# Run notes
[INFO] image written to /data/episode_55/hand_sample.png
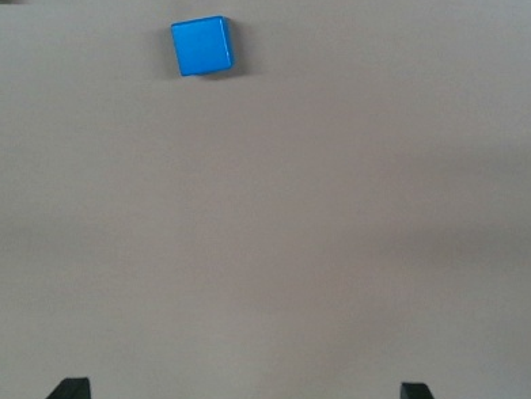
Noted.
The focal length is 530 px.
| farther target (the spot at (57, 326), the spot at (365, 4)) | The spot at (57, 326) |
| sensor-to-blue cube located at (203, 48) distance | 506 mm |
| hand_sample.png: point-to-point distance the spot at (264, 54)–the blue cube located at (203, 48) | 74 mm |
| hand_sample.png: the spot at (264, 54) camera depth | 550 mm |
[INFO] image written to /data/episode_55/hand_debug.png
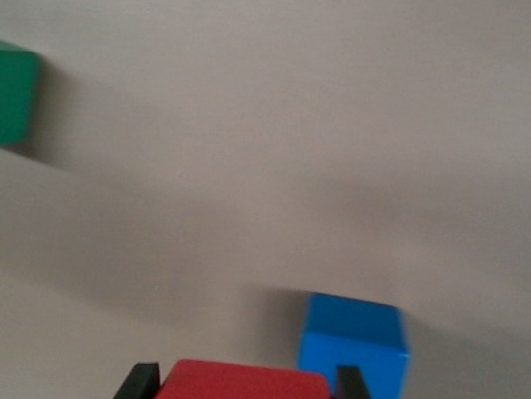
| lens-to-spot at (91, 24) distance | 272 mm |
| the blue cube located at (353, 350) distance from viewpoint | 240 mm |
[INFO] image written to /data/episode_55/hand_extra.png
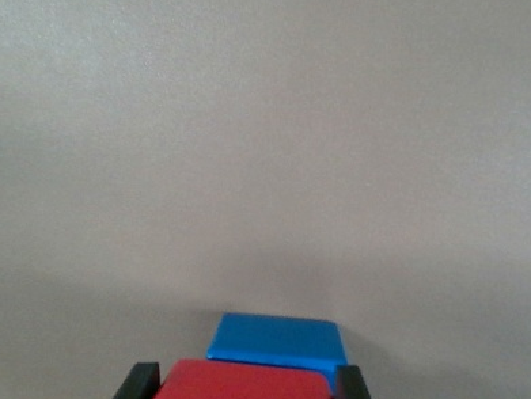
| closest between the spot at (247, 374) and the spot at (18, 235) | The spot at (247, 374) |
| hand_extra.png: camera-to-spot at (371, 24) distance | 216 mm |
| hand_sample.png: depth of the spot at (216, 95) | 565 mm |
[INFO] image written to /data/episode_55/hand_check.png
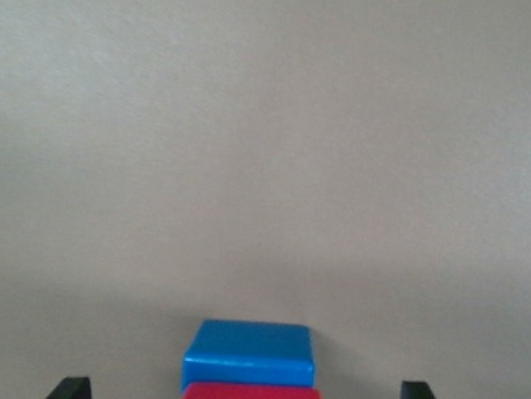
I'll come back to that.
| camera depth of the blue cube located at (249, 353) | 201 mm |
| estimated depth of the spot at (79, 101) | 240 mm |
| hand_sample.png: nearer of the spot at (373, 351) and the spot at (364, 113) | The spot at (364, 113) |
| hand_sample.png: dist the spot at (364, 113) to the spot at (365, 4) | 111 mm |
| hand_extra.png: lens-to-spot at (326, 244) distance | 222 mm |
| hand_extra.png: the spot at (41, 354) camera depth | 230 mm |
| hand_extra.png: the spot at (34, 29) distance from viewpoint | 221 mm |
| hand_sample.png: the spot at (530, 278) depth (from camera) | 624 mm |
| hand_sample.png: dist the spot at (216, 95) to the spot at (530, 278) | 432 mm |
